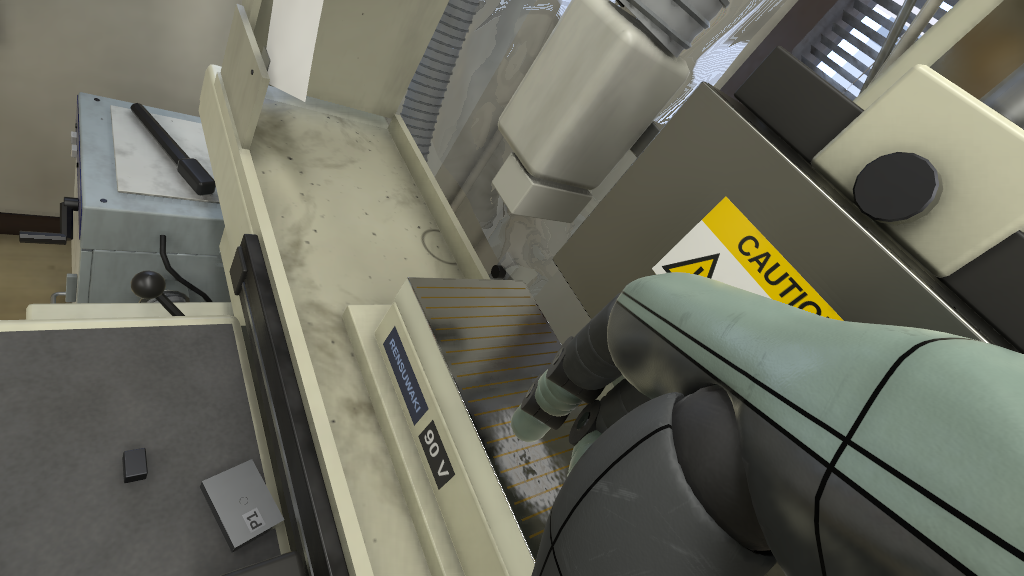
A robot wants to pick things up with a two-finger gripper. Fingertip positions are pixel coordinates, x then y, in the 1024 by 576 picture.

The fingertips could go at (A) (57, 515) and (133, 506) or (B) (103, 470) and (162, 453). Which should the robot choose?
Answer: B

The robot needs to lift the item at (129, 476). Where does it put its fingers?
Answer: [[103, 473], [162, 462]]

